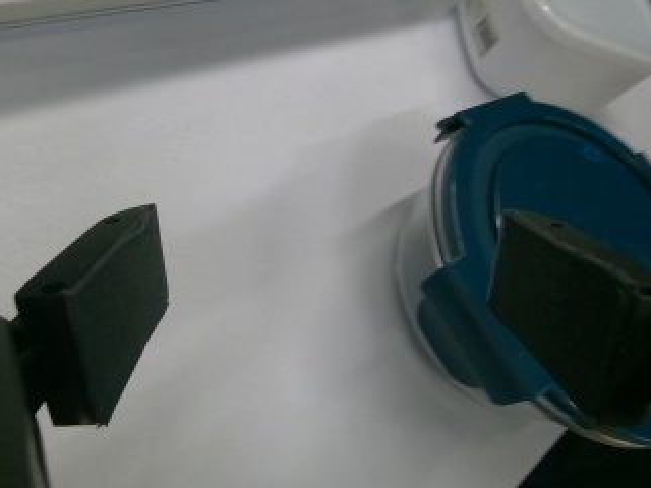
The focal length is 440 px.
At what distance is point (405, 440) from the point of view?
0.19 m

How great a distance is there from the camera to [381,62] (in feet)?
0.95

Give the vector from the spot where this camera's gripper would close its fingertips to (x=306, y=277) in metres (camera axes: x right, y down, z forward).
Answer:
(-0.007, 0.020, 0.095)

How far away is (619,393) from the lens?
0.08 metres

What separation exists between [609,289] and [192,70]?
21.4 centimetres

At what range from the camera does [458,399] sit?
20.9cm

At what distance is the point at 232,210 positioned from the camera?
0.663 feet

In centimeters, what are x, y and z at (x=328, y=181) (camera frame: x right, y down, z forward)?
(0.1, -3.2, 23.1)

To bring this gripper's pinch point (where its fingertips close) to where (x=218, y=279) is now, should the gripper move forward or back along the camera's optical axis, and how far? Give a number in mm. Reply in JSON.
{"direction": "forward", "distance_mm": 78}

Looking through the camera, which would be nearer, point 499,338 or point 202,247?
point 499,338

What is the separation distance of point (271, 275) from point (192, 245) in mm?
37

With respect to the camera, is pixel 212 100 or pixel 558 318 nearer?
pixel 558 318

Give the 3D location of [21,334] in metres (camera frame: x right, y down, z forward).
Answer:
(-0.049, 0.015, 0.068)

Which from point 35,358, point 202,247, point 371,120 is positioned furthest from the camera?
point 371,120

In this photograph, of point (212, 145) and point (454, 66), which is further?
point (454, 66)

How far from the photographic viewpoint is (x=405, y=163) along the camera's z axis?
0.852 ft

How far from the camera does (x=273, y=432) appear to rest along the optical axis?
169 mm

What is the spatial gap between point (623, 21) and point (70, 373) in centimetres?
36.4

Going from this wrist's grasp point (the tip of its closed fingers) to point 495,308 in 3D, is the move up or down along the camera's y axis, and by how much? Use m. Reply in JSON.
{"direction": "down", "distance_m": 0.020}

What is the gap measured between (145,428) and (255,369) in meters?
0.04

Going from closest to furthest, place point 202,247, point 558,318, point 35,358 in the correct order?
point 35,358, point 558,318, point 202,247

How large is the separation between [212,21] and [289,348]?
187 mm

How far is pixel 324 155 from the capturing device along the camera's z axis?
23.8 cm

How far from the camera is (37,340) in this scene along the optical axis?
68mm

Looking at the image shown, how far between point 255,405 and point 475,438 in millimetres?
104

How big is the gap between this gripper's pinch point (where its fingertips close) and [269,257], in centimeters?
9.5

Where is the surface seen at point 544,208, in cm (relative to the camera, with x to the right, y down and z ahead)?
(8.8, -1.4, 18.4)
